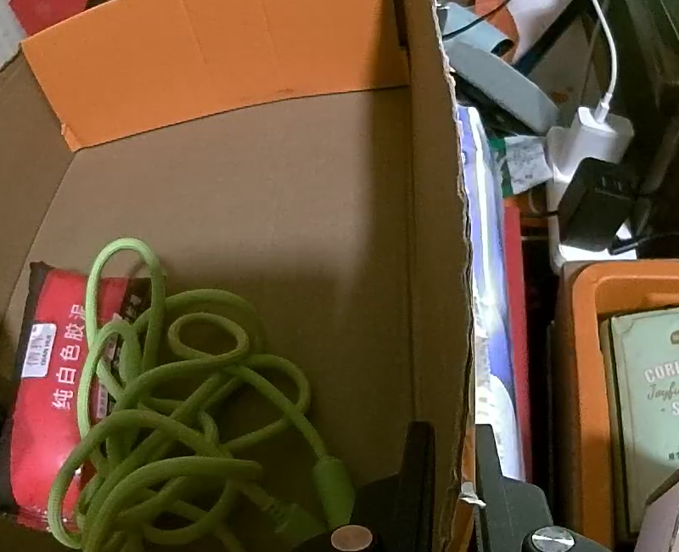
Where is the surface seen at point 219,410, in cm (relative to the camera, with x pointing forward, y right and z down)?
(19.0, -4.7, 5.0)

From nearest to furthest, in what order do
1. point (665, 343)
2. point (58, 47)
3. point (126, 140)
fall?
point (665, 343), point (58, 47), point (126, 140)

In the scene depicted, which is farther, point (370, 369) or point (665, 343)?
point (665, 343)

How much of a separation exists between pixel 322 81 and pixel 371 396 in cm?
18.9

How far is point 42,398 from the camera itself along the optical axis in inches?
6.59

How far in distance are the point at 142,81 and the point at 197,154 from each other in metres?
0.063

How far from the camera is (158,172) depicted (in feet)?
0.964

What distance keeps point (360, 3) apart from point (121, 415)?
22.1cm

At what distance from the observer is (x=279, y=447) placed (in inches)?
7.16

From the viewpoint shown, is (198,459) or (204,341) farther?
(204,341)

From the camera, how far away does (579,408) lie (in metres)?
0.235

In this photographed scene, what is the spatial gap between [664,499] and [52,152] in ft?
1.307

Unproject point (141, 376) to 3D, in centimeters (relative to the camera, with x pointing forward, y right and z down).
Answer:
(16.6, -6.8, 3.2)

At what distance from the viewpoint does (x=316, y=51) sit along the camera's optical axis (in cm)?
27.5

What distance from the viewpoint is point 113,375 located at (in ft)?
0.580

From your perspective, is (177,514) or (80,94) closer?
(177,514)

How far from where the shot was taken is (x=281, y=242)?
0.240m

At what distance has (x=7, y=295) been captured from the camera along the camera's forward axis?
26.5 cm

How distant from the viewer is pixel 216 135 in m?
0.300

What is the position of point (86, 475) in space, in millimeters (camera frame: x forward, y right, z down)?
(160, -93, 67)

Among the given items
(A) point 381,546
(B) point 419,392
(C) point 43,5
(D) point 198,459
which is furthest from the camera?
(C) point 43,5

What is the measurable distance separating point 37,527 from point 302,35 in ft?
0.863

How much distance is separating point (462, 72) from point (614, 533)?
48.0cm
